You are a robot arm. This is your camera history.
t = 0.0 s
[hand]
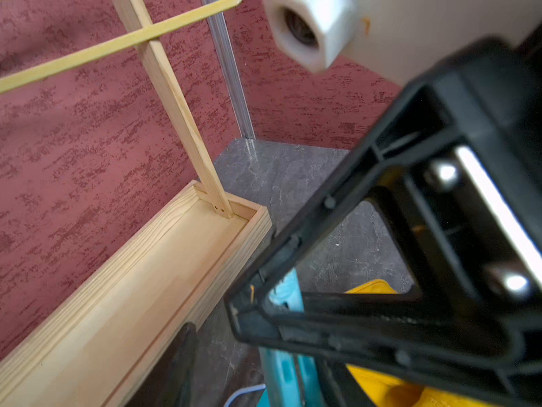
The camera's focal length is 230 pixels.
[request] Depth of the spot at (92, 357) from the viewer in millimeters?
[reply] 360 millimetres
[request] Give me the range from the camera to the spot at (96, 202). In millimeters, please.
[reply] 442 millimetres
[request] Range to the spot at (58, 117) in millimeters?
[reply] 361 millimetres
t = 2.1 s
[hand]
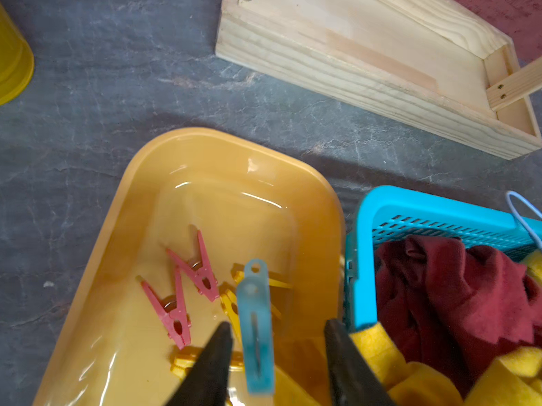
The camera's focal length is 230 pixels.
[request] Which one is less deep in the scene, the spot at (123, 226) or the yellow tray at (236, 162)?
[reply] The spot at (123, 226)
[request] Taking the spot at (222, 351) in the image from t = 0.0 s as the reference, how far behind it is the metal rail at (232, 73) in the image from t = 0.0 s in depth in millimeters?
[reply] 323 millimetres
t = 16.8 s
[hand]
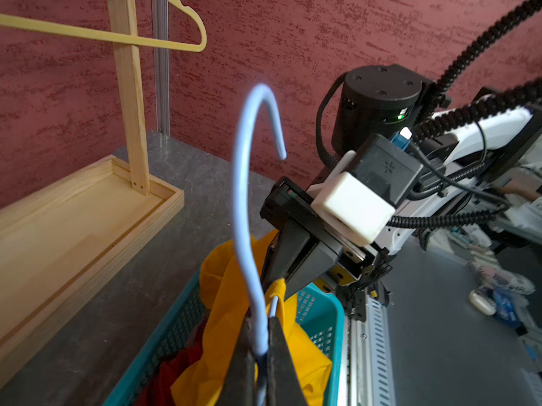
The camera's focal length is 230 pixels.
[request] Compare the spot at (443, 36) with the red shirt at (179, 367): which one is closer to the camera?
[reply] The red shirt at (179, 367)
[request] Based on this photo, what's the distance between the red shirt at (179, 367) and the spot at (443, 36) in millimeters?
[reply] 802 millimetres
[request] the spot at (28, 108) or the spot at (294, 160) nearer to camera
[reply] The spot at (28, 108)
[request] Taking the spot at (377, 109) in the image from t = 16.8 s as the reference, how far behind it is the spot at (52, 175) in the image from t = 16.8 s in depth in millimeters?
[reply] 353 millimetres
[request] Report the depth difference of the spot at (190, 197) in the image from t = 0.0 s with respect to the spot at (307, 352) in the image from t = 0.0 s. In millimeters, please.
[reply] 499 millimetres
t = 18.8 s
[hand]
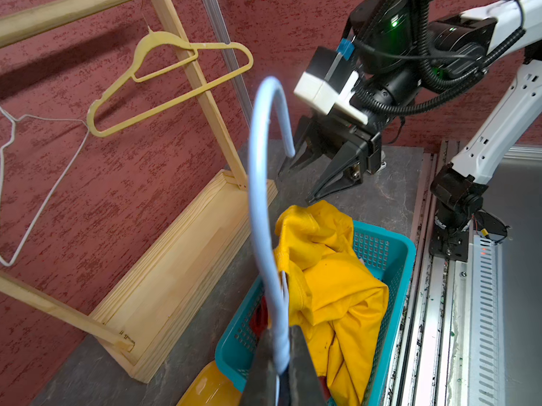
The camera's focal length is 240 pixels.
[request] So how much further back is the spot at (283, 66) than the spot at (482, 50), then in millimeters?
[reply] 597 millimetres
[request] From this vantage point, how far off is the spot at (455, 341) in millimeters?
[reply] 425 millimetres
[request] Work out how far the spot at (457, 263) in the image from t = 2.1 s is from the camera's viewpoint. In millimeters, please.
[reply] 159 millimetres
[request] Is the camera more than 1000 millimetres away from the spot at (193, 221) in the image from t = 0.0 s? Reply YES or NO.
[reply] NO
